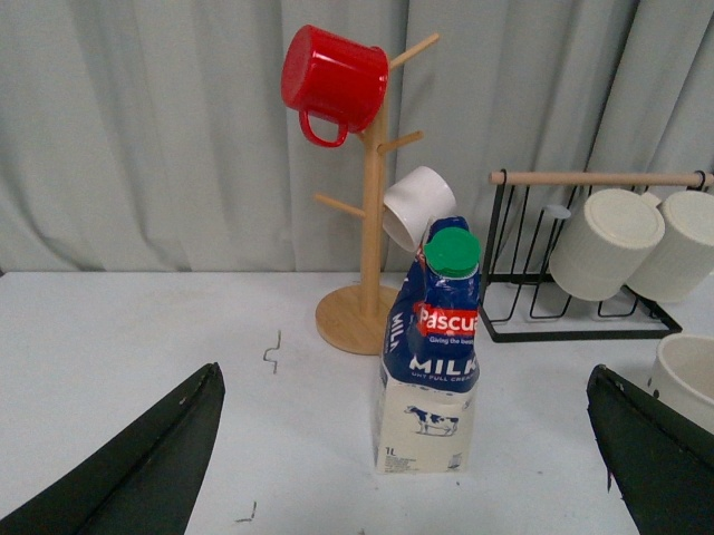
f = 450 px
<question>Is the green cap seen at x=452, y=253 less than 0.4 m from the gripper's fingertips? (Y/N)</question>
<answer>Y</answer>
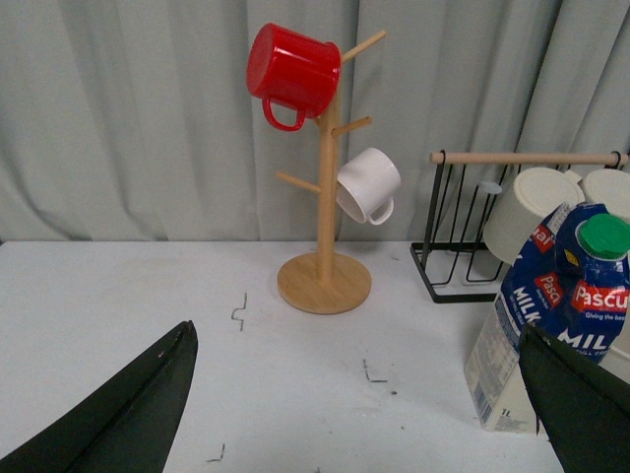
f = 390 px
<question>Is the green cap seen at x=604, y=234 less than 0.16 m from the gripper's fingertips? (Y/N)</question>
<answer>N</answer>
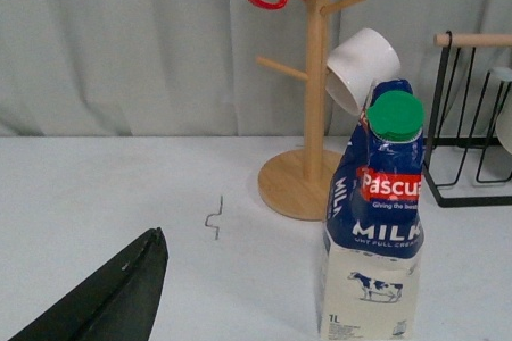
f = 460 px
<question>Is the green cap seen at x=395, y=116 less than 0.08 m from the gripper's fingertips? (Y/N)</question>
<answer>N</answer>
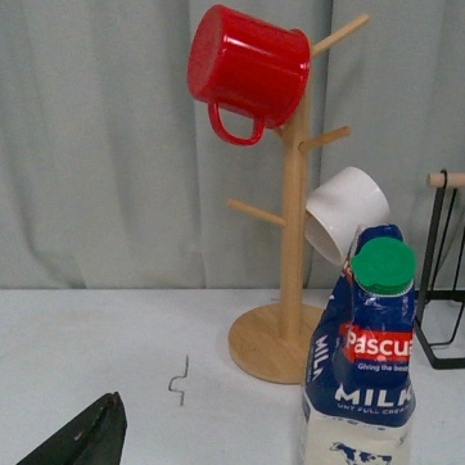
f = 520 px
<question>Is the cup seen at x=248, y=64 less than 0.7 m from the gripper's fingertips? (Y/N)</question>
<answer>Y</answer>
